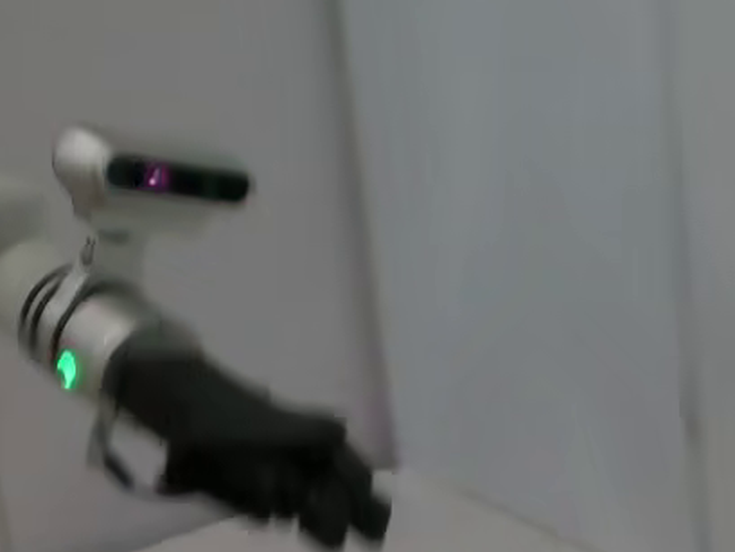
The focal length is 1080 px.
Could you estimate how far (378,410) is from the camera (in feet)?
3.48

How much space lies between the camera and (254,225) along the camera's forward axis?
98.6cm

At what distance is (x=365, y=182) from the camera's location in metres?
0.99

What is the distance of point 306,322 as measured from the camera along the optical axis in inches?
40.13

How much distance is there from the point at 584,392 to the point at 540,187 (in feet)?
0.47

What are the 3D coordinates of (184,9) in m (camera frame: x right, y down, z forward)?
(-0.156, -0.227, 0.926)

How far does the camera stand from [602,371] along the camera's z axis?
2.355 feet

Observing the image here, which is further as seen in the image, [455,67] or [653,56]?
[455,67]

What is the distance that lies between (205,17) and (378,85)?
0.16m

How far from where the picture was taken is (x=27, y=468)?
0.91 meters

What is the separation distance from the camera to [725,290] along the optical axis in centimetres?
61.1

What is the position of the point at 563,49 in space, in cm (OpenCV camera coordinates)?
(12.5, -14.5, 70.1)

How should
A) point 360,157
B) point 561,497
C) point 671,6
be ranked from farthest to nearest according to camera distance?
1. point 360,157
2. point 561,497
3. point 671,6

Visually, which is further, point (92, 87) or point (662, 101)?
point (92, 87)

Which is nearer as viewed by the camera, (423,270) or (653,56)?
(653,56)

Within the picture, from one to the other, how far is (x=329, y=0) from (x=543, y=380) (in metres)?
0.41

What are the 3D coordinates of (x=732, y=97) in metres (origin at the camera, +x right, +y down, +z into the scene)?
(0.194, -0.095, 0.587)

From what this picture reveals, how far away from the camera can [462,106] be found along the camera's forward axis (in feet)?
2.69

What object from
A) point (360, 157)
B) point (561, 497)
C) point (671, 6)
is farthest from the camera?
point (360, 157)

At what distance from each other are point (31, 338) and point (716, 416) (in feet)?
1.26

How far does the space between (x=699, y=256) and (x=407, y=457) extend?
0.45 meters

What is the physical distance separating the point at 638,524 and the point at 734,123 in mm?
275

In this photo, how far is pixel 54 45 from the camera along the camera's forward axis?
2.906 ft
